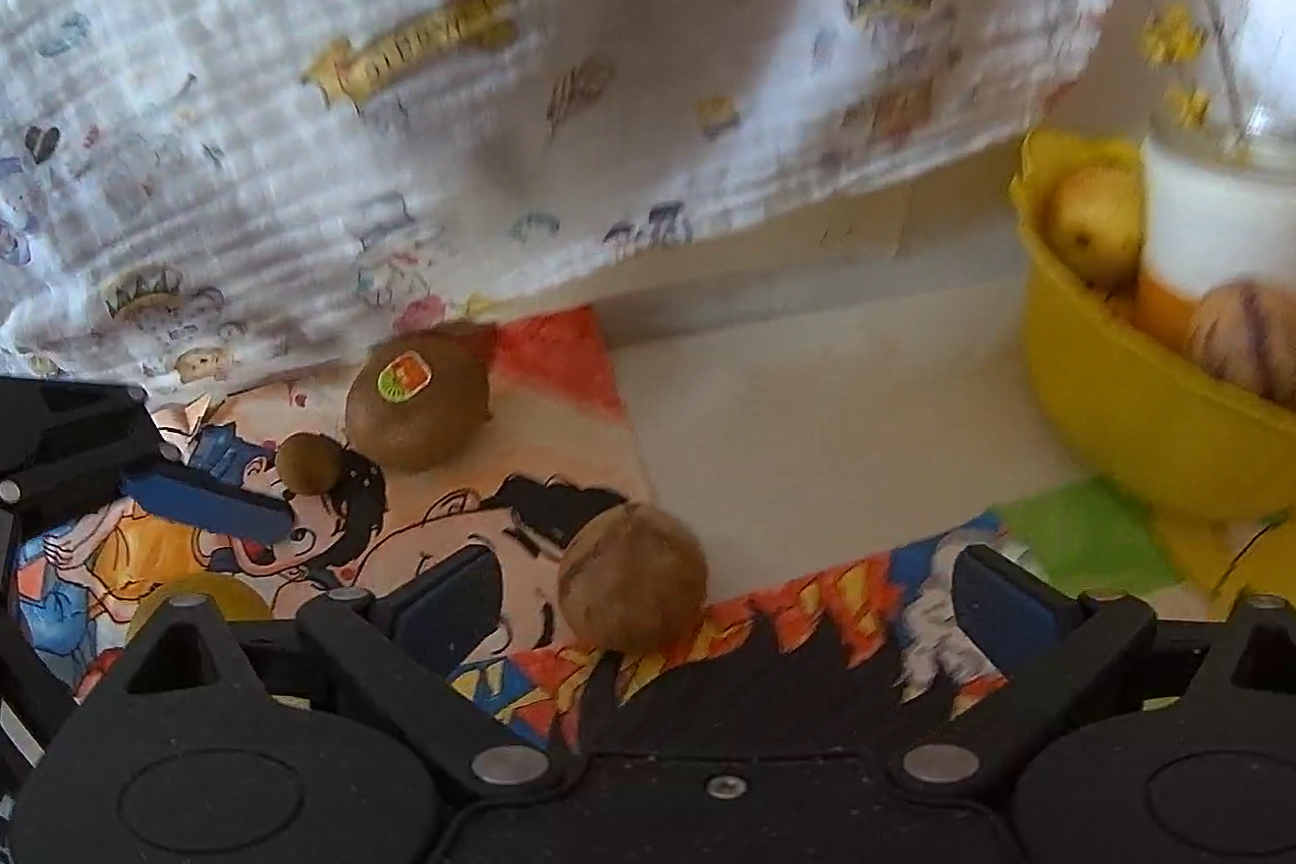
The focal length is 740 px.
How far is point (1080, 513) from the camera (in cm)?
27.5
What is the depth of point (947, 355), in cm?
34.5
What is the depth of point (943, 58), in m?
0.263
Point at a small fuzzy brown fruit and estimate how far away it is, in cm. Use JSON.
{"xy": [633, 574], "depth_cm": 21.8}
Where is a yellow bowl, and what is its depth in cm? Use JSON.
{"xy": [1196, 446], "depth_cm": 22.0}
